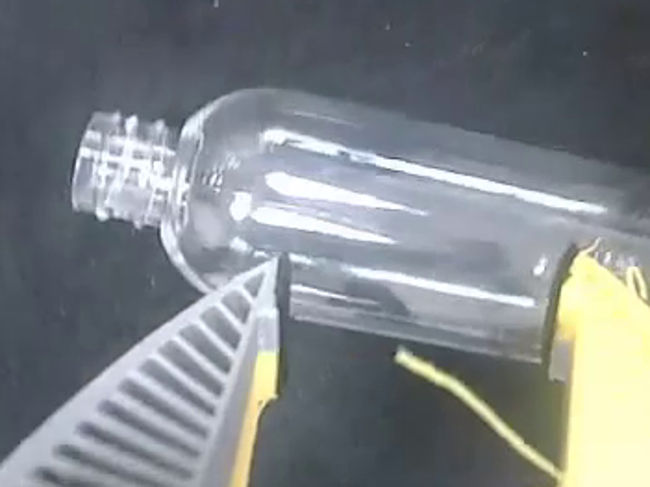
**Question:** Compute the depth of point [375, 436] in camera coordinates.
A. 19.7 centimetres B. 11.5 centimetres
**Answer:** A

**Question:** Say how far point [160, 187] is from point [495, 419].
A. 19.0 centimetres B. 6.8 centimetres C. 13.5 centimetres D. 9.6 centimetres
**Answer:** D

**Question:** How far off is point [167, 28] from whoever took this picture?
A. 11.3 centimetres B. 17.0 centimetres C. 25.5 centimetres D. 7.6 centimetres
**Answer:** B

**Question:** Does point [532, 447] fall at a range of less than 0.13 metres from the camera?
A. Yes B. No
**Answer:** B

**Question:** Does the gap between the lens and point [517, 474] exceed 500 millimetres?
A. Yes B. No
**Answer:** B

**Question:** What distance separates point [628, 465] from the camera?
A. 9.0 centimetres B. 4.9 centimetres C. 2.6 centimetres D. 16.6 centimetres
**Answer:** A

